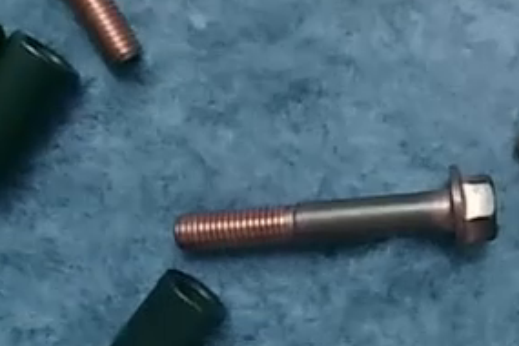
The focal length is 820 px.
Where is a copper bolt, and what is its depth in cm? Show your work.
Pixel: (461, 206)
Endpoints: (215, 211), (495, 205)
Apparent span = sqrt((495 - 215)^2 + (211 - 205)^2) = 280 px
Actual span ≈ 6.5 cm
Distance = focal length * actual span / apparent span = 820 * 6.5 / 280 = 19.0 cm
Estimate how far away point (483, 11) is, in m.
0.190
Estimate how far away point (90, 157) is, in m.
0.203
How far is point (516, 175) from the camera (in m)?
0.191
